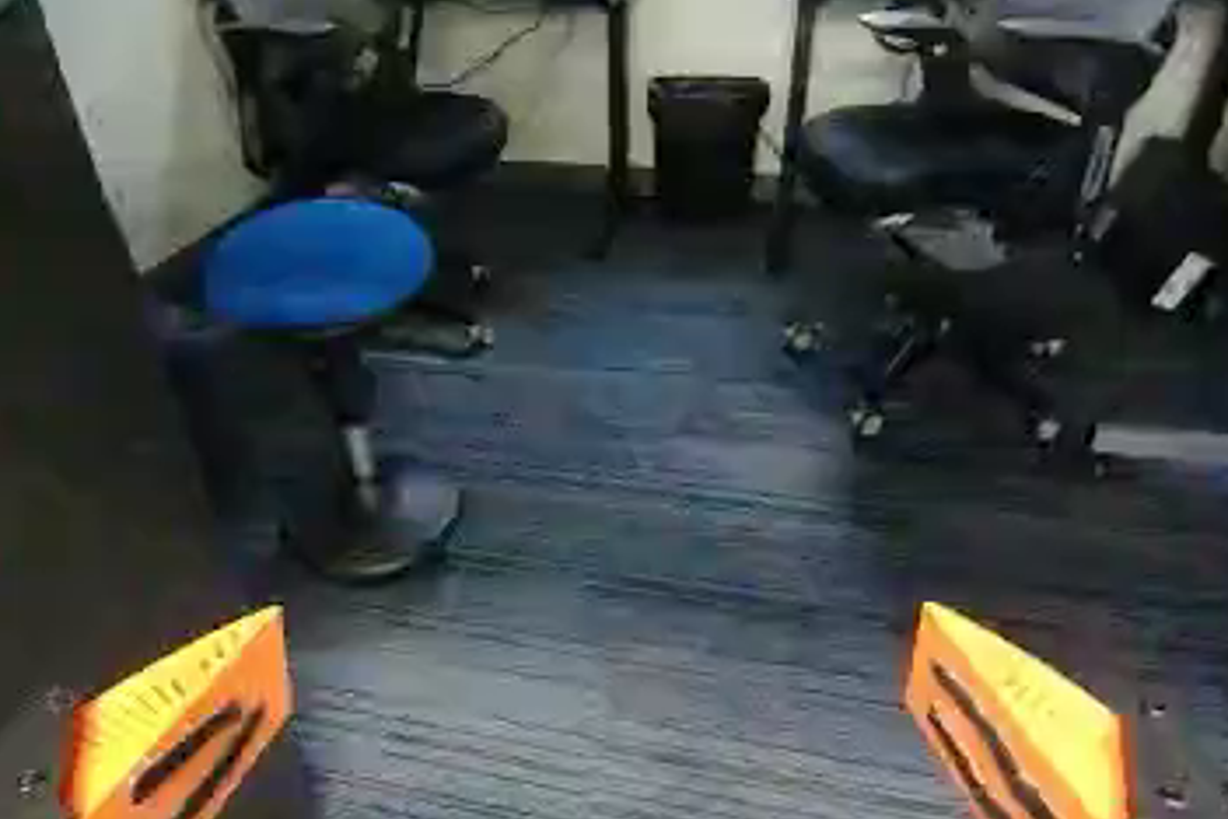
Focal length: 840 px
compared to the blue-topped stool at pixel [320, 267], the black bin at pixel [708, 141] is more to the right in this shot.
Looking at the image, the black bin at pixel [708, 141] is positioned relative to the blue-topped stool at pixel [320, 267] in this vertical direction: up.
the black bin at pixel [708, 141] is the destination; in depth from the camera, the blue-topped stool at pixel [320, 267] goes farther
